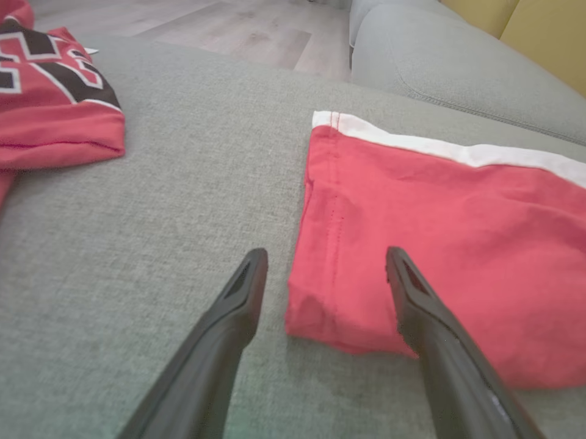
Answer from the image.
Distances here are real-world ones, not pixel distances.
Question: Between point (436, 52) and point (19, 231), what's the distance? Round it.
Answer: Roughly 75 cm

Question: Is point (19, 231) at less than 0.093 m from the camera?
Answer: Nope

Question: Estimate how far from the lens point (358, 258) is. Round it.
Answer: Roughly 12 cm

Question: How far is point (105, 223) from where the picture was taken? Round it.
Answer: Roughly 14 cm

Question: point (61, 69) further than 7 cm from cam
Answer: Yep

